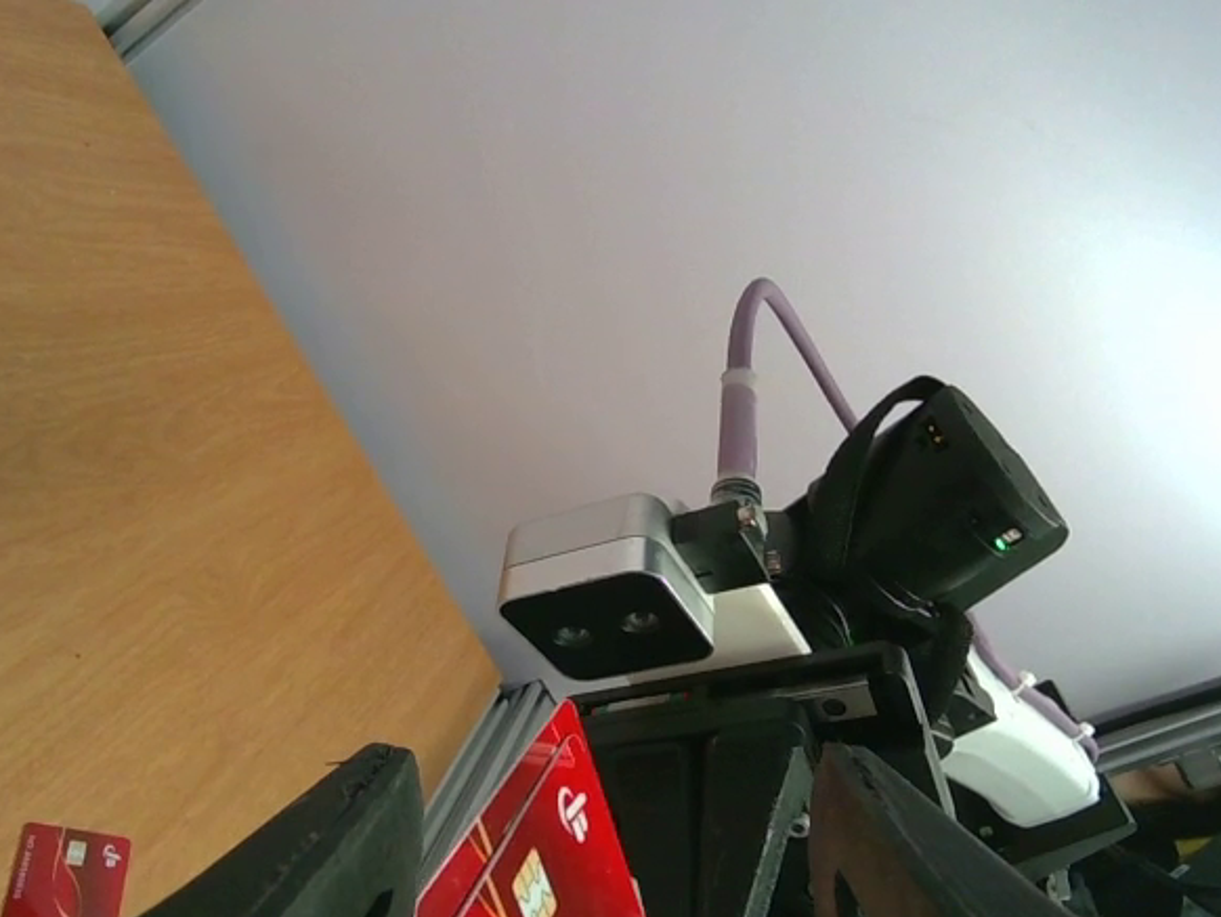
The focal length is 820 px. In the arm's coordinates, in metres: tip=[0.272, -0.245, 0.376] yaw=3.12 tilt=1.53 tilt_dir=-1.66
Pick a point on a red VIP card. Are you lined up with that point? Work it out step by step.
Red VIP card: pixel (445, 892)
Where the gripper would land, going straight down: (445, 859)
Error right in the image ≈ 0.002 m
Error up in the image ≈ -0.003 m
Image right, in the arm's axes = (cos(yaw), sin(yaw)) = (cos(3.12), sin(3.12)) = (-1.000, 0.022)
Image up, in the arm's axes = (-sin(yaw), cos(yaw)) = (-0.022, -1.000)
Move = error right × image right + error up × image up = 0.002 × (-1.000, 0.022) + (-0.003) × (-0.022, -1.000) = (-0.002, 0.003) m
Target = tip + move = (0.272, -0.245) + (-0.002, 0.003) = (0.270, -0.242) m
Length of the move = √((-0.002)² + 0.003²) = 0.004 m
Lined up (within 0.02 m)? 0.004 < 0.02, so yes
